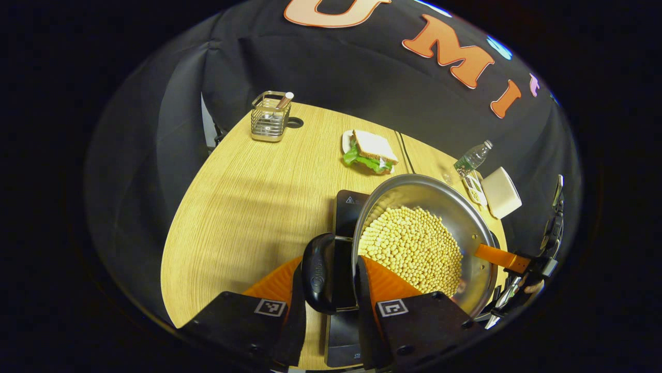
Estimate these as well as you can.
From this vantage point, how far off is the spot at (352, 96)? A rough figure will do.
around 44 centimeters
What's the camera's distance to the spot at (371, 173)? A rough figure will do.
around 32 centimeters
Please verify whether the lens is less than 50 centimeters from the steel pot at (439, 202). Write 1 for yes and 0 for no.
1
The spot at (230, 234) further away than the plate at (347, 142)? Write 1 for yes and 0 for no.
0
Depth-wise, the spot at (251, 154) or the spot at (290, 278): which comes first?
the spot at (290, 278)
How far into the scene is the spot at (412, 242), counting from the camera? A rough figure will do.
around 19 centimeters
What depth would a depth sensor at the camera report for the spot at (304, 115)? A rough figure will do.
around 40 centimeters
